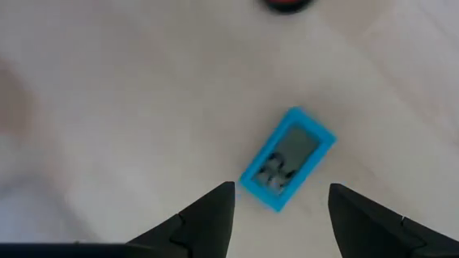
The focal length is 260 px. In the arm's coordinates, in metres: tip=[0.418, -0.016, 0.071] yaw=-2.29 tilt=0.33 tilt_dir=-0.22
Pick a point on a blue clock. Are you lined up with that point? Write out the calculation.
Blue clock: at (287, 158)
Where the gripper would land: (288, 171)
Offset right in the image ≈ -0.001 m
Offset up in the image ≈ 0.009 m
Image right, in the arm's axes = (cos(yaw), sin(yaw)) = (cos(-2.29), sin(-2.29)) = (-0.659, -0.752)
Image up, in the arm's axes = (-sin(yaw), cos(yaw)) = (0.752, -0.659)
Move = offset right × image right + offset up × image up = -0.001 × (-0.659, -0.752) + 0.009 × (0.752, -0.659) = (0.007, -0.005) m
New position = tip + move = (0.418, -0.016) + (0.007, -0.005) = (0.425, -0.021) m
Distance to move = √(0.007² + (-0.005)²) = 0.009 m
Lined up (within 0.02 m)? 0.009 < 0.02, so yes
